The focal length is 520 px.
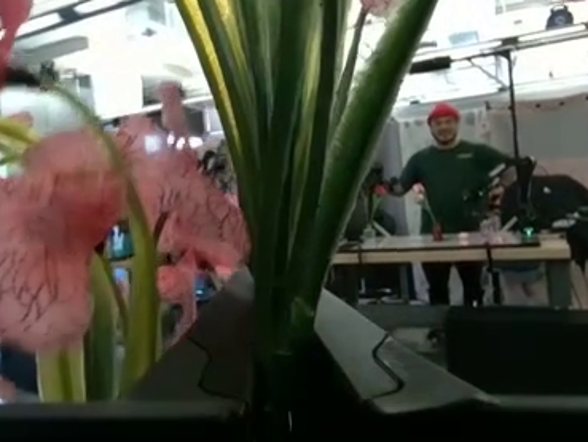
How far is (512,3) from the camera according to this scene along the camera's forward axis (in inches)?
158.99

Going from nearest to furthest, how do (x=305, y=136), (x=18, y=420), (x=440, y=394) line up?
(x=18, y=420), (x=440, y=394), (x=305, y=136)

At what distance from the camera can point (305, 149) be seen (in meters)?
0.08

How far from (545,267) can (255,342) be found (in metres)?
2.88

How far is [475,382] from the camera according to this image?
2.34 m

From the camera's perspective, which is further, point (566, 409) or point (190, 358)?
point (190, 358)

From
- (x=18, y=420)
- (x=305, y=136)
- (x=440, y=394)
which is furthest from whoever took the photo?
(x=305, y=136)

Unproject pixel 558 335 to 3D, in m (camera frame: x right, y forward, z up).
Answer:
(1.051, 2.228, -0.459)

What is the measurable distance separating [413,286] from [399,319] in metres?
0.46

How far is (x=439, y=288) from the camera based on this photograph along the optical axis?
10.014 ft

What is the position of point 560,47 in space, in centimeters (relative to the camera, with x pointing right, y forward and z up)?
(180.8, 374.8, 119.4)

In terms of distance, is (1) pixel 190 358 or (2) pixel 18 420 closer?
(2) pixel 18 420

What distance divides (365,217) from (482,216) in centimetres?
72.2

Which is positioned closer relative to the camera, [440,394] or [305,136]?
[440,394]

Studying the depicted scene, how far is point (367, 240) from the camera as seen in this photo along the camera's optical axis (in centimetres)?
312.1

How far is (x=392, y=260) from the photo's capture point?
2.69m

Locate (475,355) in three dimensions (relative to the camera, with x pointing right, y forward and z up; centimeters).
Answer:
(76.9, 234.5, -57.3)

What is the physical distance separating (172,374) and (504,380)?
8.166 feet

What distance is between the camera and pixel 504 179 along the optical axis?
303.0 cm

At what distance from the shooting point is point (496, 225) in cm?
298.9

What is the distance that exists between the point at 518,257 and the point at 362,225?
1.10 meters

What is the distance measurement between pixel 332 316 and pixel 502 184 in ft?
10.37

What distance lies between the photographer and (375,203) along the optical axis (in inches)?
138.72
